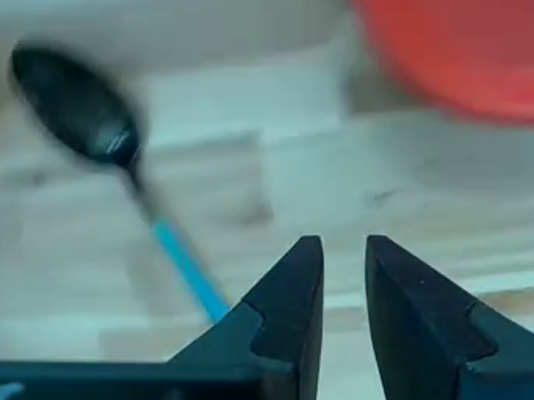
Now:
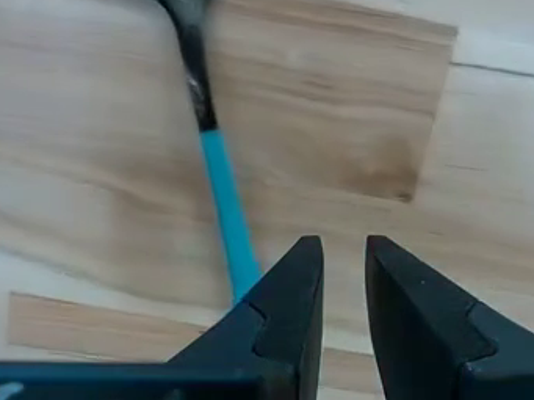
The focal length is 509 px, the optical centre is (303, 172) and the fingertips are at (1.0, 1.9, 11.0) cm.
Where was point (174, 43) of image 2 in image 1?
[125, 188]
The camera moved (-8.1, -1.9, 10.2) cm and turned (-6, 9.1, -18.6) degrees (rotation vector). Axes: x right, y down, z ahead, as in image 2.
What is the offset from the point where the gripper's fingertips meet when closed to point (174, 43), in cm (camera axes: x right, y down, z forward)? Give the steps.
Same point in image 1: (125, 188)
Lens distortion: small
Without the rotation = (125, 188) rotated by (6, -9.1, 18.6) degrees = (41, 59)
Disparity in x = 41 - 174 = -133 px
Pixels from centre = 41 - 303 = -262 px
Depth = (focal length · move right - pixels from centre · move ahead) / disparity = (509 · (-8.1) - (-262) · 10.2) / (-133) = (-4122.9 - (-2672.4)) / (-133) = -1450.5 / (-133) = 10.9 cm
Right of the camera = (x - centre x) · depth / focal length = (174 - 303) · 10.9 / 509 = -2.8 cm
Down from the camera = (y - centre y) · depth / focal length = (43 - 172) · 10.9 / 509 = -2.8 cm
Offset = (right, down, depth) - fingertips = (-2.8, -2.8, 10.9) - (1.0, 1.9, 11.0) = (-3.8, -4.7, -0.1) cm
If I closed now, would that point be between the fingertips? no
